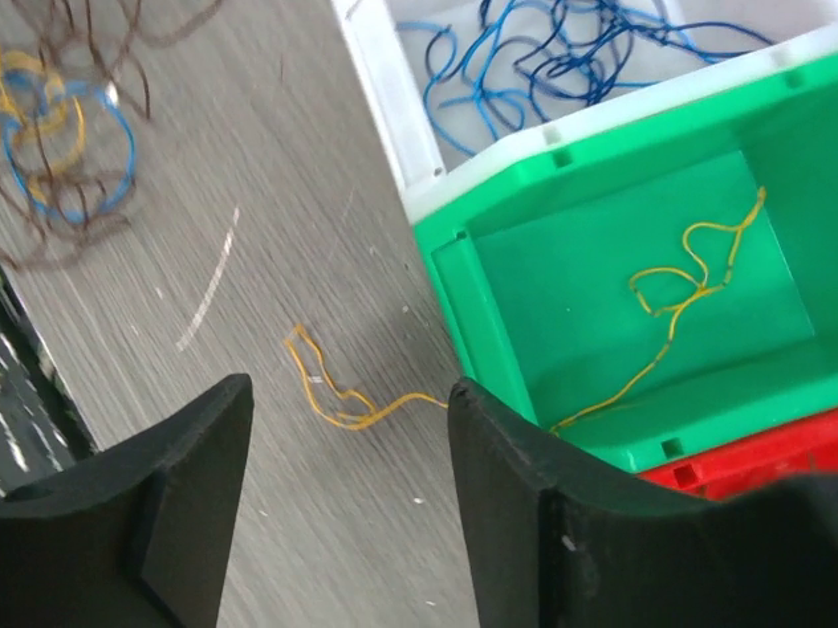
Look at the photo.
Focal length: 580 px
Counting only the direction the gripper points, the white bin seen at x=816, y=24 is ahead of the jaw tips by 14.2 centimetres.
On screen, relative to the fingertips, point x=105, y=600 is lower.
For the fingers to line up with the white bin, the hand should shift 17.8 centimetres to the right.
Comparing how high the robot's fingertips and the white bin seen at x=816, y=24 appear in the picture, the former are lower.
